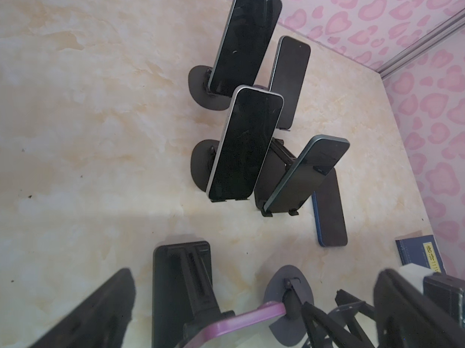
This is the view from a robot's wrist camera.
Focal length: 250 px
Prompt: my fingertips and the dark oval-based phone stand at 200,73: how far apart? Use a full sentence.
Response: The Euclidean distance from the gripper fingertips to the dark oval-based phone stand at 200,73 is 38.7 centimeters.

